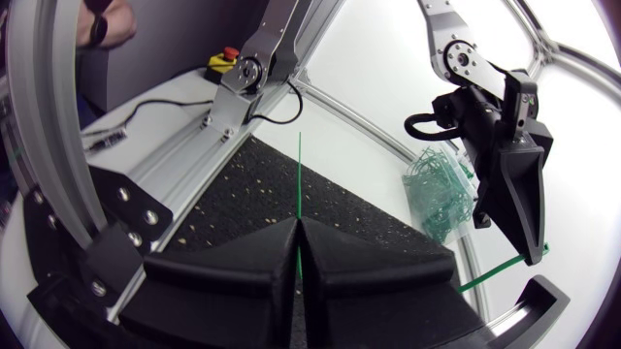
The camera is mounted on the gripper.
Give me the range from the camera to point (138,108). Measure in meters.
~0.299 metres
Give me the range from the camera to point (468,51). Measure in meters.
~0.179 metres
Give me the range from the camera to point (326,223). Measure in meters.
~0.325 metres
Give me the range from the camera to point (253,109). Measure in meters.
~0.351 metres
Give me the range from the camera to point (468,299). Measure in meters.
~0.367 metres
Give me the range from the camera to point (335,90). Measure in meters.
~0.697 metres
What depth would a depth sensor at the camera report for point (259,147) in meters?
~0.371 metres
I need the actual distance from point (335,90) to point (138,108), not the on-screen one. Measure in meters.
~0.579 metres
